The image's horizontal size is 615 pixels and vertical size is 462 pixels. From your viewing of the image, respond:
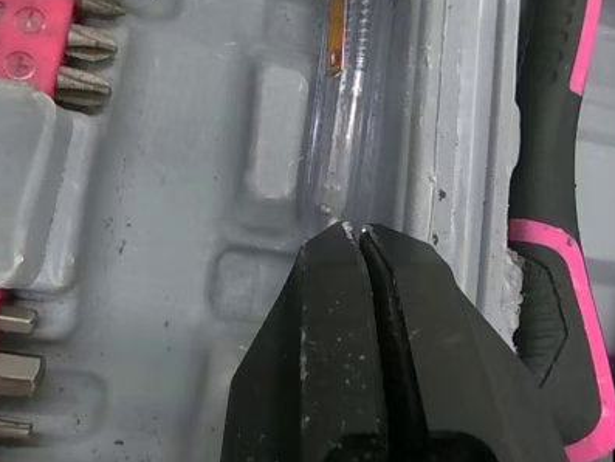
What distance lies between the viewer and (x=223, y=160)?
111 millimetres

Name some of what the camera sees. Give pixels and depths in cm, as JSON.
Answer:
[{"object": "tester", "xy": [350, 82], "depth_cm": 11.3}]

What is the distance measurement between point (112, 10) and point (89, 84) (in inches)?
0.61

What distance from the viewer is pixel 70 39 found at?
99 mm

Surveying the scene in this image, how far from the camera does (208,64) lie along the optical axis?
0.370 ft

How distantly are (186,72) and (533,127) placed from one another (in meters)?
0.07

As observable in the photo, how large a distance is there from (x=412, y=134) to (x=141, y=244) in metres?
0.05

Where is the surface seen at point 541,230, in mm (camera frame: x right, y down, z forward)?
(43, 0, 112)

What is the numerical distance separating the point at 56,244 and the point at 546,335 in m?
0.08

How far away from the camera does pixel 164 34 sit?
112 millimetres

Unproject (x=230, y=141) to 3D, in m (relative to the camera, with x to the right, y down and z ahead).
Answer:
(-0.014, -0.016, 0.112)

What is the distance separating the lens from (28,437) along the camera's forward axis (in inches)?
3.65

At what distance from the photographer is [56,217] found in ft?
0.31

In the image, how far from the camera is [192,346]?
4.15 inches

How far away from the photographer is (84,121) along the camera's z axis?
98 millimetres
